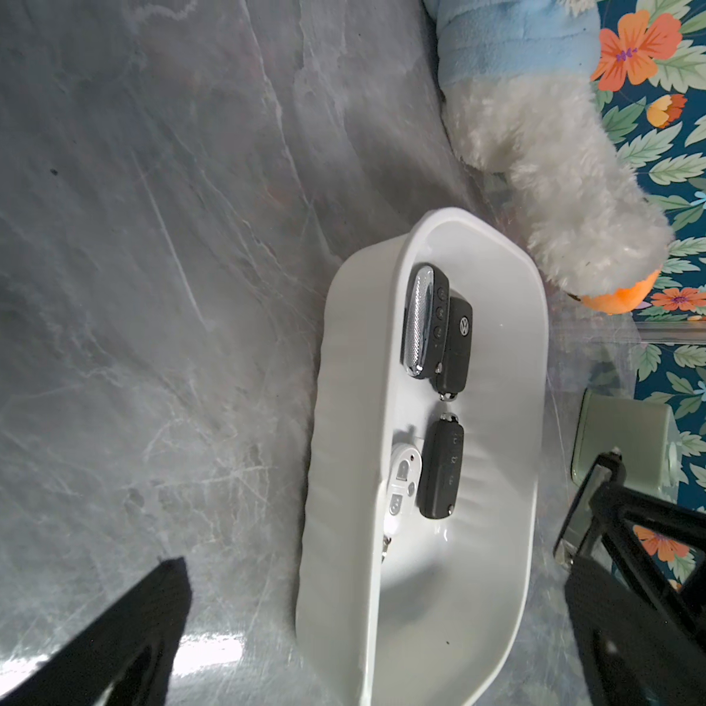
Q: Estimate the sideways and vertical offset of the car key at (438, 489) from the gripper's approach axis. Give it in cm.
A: right 3.5 and down 11.1
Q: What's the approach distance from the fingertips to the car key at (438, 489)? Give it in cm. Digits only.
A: 14.1
